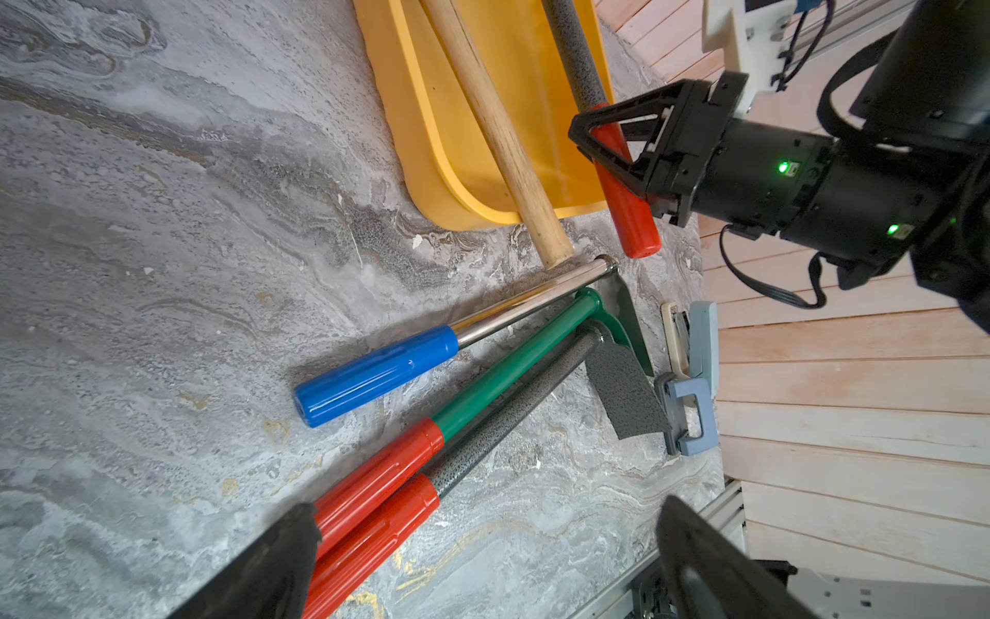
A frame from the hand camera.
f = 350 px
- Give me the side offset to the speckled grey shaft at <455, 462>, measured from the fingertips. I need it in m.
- Left: 0.022 m.
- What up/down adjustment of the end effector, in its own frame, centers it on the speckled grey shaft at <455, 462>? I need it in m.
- Down: 0.114 m.
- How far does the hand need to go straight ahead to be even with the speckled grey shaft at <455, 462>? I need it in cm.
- Approximately 11.8 cm.
